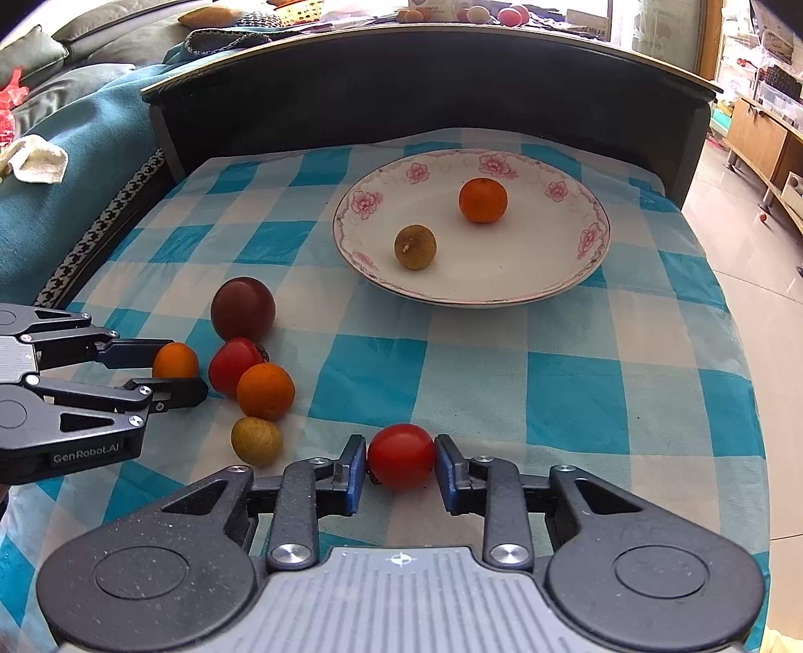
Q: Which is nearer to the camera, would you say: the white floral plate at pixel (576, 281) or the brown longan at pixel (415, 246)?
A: white floral plate
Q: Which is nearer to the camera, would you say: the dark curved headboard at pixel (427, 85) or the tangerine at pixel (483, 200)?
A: tangerine
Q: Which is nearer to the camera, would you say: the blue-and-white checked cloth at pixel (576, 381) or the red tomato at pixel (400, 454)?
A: red tomato
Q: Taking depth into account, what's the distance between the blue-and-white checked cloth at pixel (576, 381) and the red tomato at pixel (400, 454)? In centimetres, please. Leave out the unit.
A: 11.1
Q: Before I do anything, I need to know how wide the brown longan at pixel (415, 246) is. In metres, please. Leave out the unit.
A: 0.027
